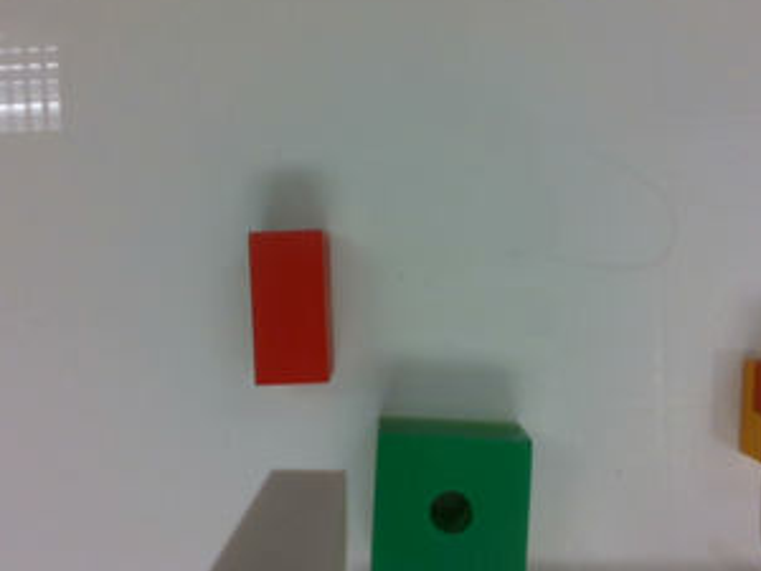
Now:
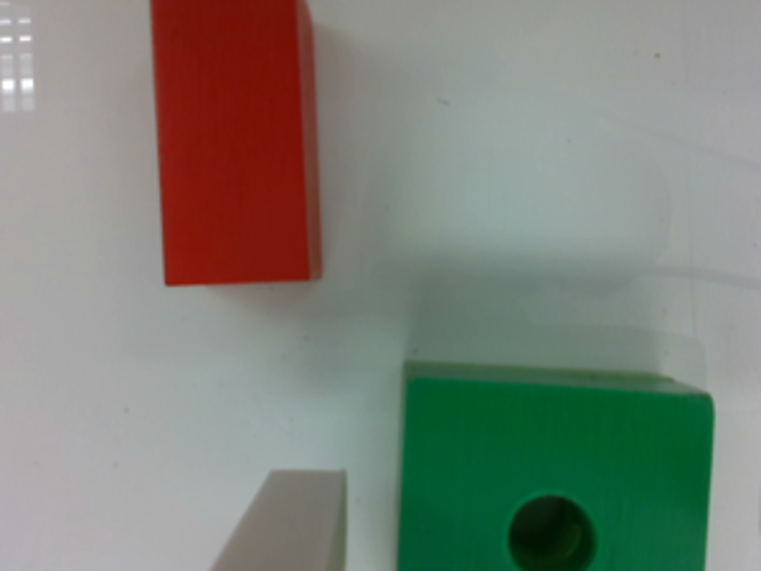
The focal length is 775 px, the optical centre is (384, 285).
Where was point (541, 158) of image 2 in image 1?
[454, 305]
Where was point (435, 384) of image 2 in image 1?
[392, 434]
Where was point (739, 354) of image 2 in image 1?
[562, 411]
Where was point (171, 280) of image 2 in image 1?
[258, 382]
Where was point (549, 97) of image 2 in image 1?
[457, 272]
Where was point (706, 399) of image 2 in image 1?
[529, 443]
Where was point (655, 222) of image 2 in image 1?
[516, 340]
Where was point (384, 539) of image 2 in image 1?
[368, 511]
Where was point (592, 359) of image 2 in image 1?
[482, 414]
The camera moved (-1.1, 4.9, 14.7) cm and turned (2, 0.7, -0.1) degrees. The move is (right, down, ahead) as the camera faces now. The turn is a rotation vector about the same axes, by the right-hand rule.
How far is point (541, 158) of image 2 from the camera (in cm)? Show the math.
In image 1: (454, 305)
Lens distortion: small
With the camera's turn undone = (454, 305) rotated by (-2, -0.7, 0.1) degrees = (445, 332)
Disparity in y = 332 - 158 = 174 px
Pixels from centre = 332 - 285 = 47 px
Depth = (focal length · move down - pixels from centre · move ahead) / disparity = (775 · 4.9 - 47 · 14.7) / 174 = (3797.5 - 690.9) / 174 = 3106.6 / 174 = 17.9 cm
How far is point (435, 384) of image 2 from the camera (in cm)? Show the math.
In image 1: (392, 434)
Lens distortion: small
With the camera's turn undone = (392, 434) rotated by (-2, -0.7, 0.1) degrees = (382, 462)
Disparity in y = 462 - 384 = 78 px
Pixels from centre = 462 - 285 = 177 px
Depth = (focal length · move down - pixels from centre · move ahead) / disparity = (775 · 4.9 - 177 · 14.7) / 78 = (3797.5 - 2601.9) / 78 = 1195.6 / 78 = 15.3 cm
